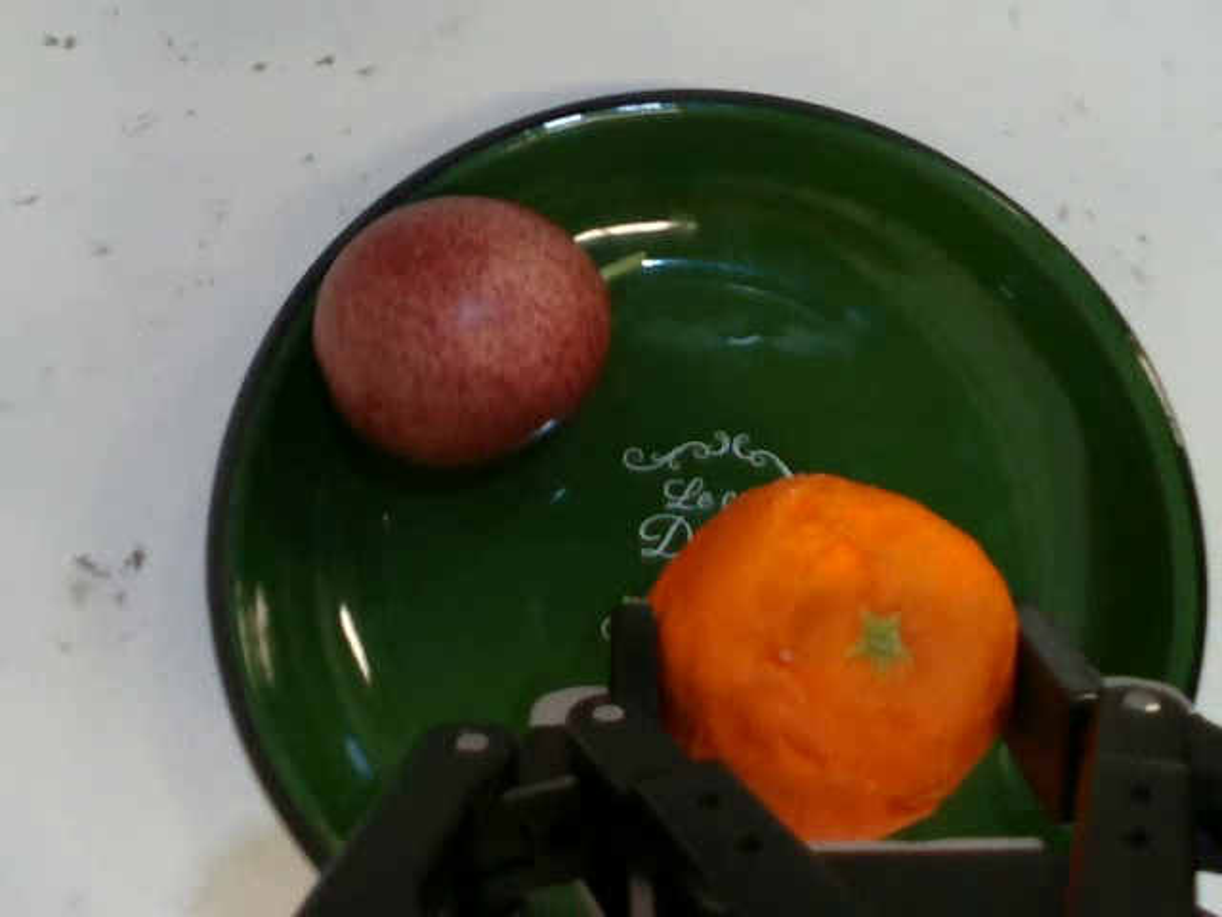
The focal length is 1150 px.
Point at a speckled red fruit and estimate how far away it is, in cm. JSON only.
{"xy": [461, 325], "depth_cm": 24.3}
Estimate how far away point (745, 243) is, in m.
0.315
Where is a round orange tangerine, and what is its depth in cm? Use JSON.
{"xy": [833, 650], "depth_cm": 15.8}
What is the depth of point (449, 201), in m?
0.263
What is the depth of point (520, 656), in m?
0.279
